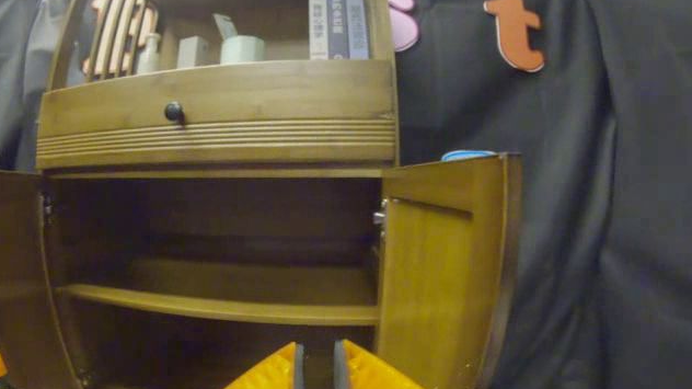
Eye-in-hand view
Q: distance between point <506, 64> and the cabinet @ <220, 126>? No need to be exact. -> 73 centimeters
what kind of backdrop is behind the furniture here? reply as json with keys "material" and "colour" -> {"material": "fabric", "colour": "black"}
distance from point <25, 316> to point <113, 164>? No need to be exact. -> 29 centimeters
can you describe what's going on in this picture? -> a wooden cabinet stands with both lower doors open, and the shelves inside look empty. above them is a closed drawer, and the open section on top holds some books and a few small items. the gripper's fingers poke in at the bottom, and there are letter-shaped decorations on the dark cloth to the right.
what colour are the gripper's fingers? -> yellow-orange with grey
